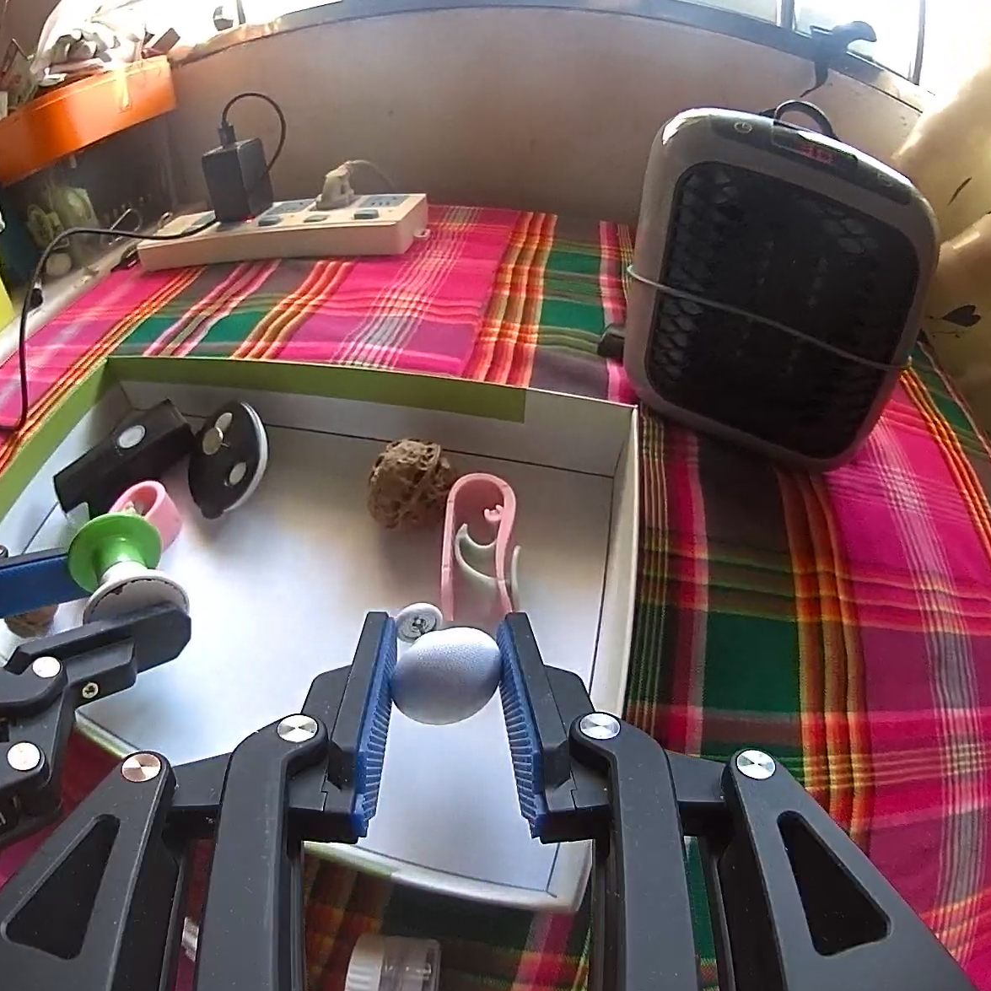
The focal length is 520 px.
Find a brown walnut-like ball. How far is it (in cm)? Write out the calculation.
Location: (413, 478)
Endpoints: (394, 529), (425, 442)
Apparent size = sqrt((425 - 394)**2 + (529 - 442)**2) = 92 px
True size ~ 2.9 cm
Distance from the camera = focal length * true size / apparent size = 520 * 2.9 / 92 = 16.4 cm
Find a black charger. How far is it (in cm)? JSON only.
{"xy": [235, 170], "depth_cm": 32.3}
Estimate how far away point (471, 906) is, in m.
0.101
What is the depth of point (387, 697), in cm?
10.2
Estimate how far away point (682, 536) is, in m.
0.170
